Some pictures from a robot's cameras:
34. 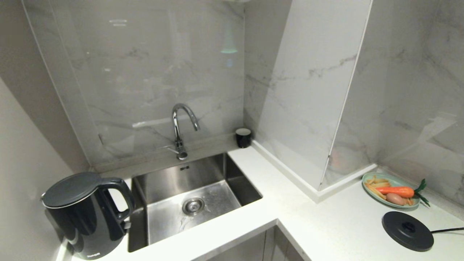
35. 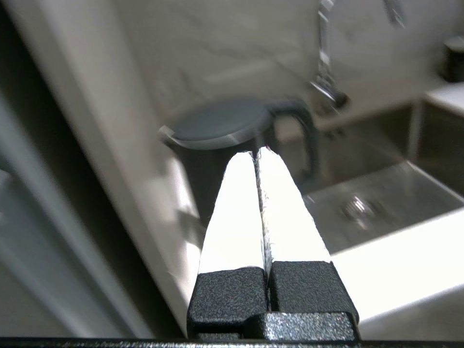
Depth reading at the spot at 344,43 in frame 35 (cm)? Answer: About 82.9 centimetres.
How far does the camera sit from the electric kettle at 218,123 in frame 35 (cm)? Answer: About 37.8 centimetres.
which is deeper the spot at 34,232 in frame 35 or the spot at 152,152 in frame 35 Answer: The spot at 152,152 in frame 35.
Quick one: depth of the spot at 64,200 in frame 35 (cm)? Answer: About 20.9 centimetres.
